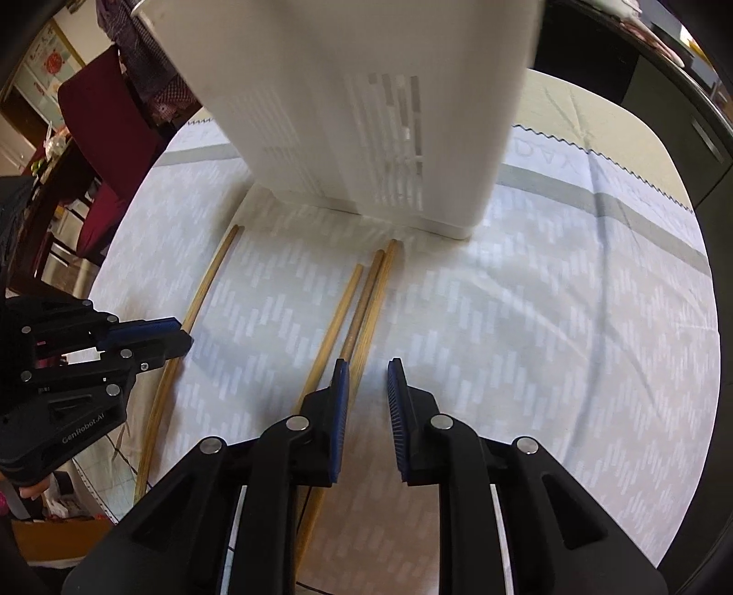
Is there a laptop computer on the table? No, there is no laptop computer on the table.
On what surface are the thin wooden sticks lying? A table covered with a patterned cloth
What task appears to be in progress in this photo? Grippers appear to be picking up thin wooden sticks, possibly to place them in the white container.
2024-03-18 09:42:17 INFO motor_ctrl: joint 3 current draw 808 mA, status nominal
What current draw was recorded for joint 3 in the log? The recorded current draw for joint 3 was 808 mA.
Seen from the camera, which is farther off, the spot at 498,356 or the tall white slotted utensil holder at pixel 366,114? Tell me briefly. It's the spot at 498,356.
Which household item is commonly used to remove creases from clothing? An iron
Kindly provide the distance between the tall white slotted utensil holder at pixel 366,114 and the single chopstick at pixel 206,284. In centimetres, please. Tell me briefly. It's about 14.6 centimetres.
